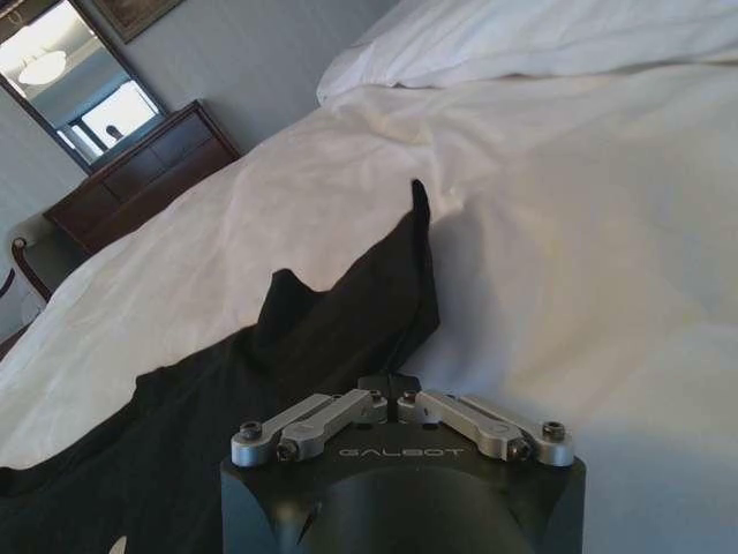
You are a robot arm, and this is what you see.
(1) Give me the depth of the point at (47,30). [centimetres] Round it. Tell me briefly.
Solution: Estimated at 269 cm.
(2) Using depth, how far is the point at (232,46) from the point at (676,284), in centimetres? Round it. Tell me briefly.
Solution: Straight line: 336 cm.
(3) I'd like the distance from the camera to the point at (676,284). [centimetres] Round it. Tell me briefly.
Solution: Approximately 18 cm.
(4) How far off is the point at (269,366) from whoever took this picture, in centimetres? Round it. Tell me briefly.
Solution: The camera is 30 cm from the point at (269,366).
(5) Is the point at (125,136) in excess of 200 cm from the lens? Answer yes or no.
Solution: yes
